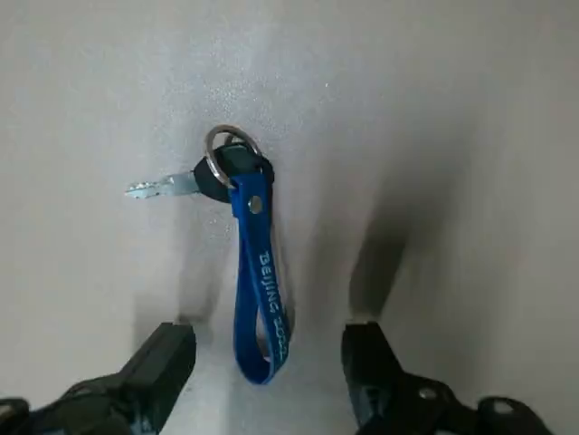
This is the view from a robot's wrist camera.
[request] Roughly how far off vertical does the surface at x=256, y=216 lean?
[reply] About 51 degrees.
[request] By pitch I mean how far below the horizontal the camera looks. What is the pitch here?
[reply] About 82 degrees.
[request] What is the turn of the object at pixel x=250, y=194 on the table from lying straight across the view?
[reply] About 83 degrees.
